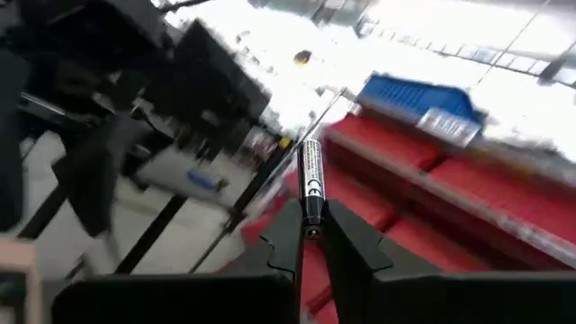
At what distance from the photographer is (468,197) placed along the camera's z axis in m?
0.977

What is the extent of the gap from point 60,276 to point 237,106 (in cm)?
138.2

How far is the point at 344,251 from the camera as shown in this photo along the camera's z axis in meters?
0.075

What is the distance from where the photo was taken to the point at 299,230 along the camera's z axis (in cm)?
7.7

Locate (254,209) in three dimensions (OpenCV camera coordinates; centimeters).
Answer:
(-14.5, 21.2, 132.2)

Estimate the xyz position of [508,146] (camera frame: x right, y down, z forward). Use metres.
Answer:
(0.758, -0.055, 0.986)

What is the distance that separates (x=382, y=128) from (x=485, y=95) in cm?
203.2

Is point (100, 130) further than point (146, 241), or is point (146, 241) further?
point (146, 241)

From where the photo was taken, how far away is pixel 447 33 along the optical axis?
10.143ft

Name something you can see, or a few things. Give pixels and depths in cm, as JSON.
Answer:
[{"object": "battery", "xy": [310, 183], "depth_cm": 10.9}]

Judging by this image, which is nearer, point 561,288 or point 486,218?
point 561,288

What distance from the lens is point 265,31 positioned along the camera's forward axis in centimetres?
393.3

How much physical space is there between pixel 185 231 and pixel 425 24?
3480 millimetres

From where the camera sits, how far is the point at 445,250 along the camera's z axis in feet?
3.340

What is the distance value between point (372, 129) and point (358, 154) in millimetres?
160

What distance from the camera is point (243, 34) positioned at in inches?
153.12

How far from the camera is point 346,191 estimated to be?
4.452 ft
